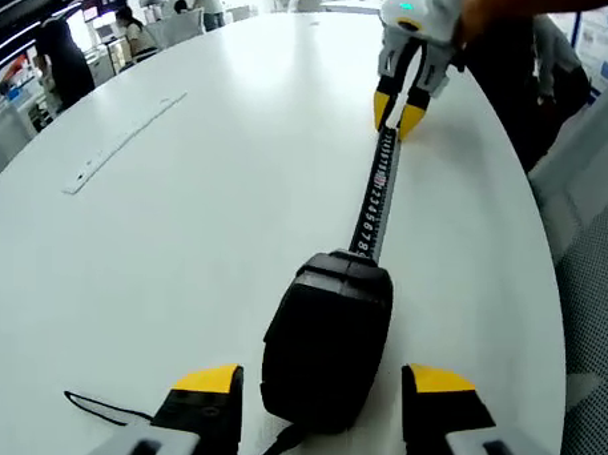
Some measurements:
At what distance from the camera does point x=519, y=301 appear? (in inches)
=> About 6.8 inches from the camera.
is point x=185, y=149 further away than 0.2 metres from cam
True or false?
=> true
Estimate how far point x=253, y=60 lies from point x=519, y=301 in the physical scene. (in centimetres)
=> approx 70.9 centimetres
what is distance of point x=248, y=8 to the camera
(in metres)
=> The camera is 3.997 metres from point x=248, y=8.
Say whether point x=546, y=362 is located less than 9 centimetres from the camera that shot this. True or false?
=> false
